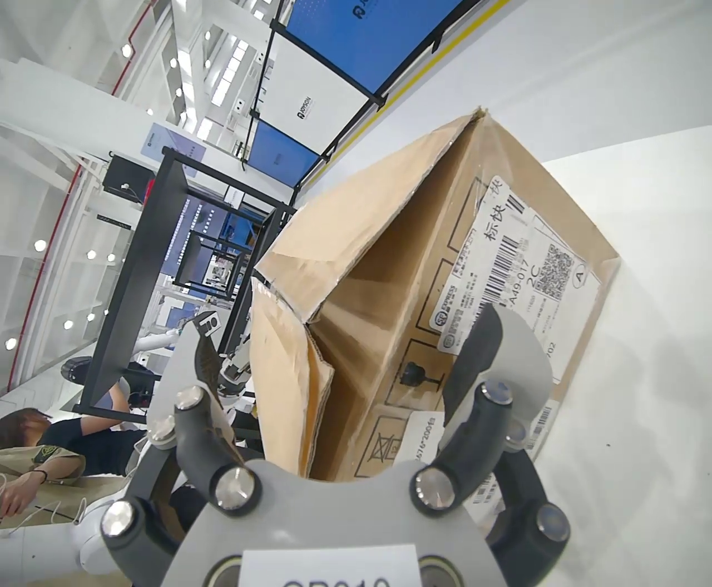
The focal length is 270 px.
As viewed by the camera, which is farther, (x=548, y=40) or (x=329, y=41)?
(x=329, y=41)

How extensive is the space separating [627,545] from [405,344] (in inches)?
7.05

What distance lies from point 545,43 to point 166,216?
1.730 m

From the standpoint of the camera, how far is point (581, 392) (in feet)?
0.597

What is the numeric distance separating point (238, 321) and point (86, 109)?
3.997m

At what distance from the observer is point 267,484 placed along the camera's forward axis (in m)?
0.063

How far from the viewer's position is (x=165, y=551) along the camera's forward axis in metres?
0.062

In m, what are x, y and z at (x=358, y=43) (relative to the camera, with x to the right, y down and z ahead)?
(0.100, -2.071, 1.988)

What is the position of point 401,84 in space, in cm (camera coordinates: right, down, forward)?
(50.1, -198.1, 231.2)

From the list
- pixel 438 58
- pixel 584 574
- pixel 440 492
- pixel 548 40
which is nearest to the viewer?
pixel 440 492

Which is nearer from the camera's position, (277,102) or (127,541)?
(127,541)

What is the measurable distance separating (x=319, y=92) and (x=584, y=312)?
10.557ft

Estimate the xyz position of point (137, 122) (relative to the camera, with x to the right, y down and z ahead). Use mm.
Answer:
(-2474, -2149, 3000)

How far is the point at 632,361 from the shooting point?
162 millimetres

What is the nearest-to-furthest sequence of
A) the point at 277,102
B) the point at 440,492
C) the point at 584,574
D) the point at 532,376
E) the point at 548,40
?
the point at 440,492 → the point at 532,376 → the point at 584,574 → the point at 548,40 → the point at 277,102

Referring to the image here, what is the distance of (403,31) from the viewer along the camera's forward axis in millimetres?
1809

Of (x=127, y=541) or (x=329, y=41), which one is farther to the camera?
(x=329, y=41)

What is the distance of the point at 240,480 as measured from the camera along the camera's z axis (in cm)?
6.1

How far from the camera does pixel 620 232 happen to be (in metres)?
0.183

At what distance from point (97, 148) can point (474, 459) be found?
4.539m

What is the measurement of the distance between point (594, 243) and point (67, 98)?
473.0 cm

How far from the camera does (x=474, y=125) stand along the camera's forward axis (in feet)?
0.385

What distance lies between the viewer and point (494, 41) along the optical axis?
1.344 m
